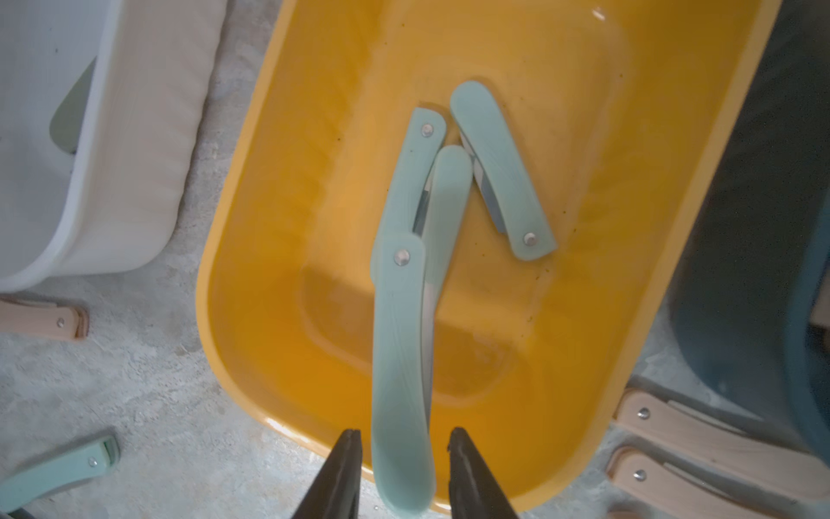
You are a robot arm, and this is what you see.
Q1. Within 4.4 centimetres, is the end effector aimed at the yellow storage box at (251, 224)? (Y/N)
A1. N.

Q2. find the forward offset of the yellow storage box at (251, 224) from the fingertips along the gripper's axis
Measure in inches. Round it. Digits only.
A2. 3

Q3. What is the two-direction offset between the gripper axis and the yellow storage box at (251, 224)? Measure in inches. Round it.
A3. 3 to the left, then 2 up

